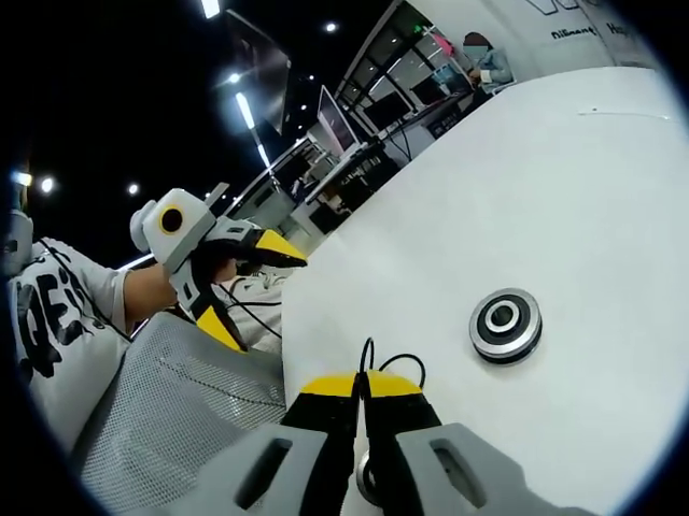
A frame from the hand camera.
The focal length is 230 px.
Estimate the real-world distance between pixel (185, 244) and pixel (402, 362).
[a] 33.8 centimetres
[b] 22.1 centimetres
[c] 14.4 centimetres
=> b
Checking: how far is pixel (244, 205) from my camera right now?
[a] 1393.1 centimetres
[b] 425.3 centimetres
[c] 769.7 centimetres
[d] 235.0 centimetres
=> b
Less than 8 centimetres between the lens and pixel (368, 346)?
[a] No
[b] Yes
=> a
